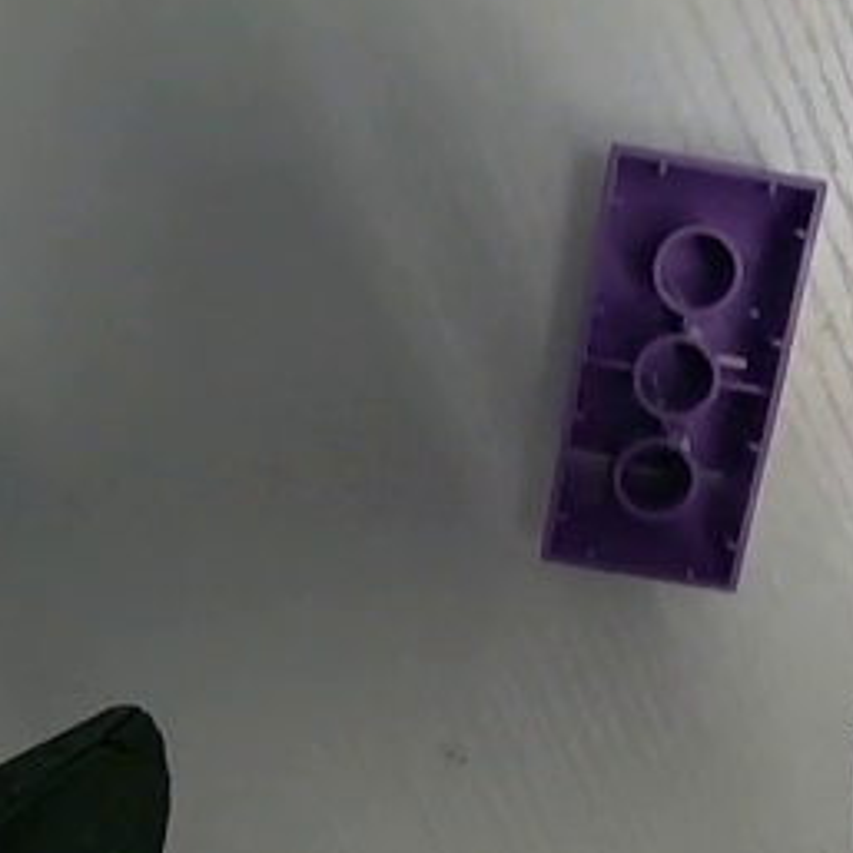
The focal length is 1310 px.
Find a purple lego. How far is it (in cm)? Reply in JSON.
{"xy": [705, 243], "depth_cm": 19.3}
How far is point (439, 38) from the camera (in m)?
0.203
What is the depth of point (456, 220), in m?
0.212
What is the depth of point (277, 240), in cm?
21.4
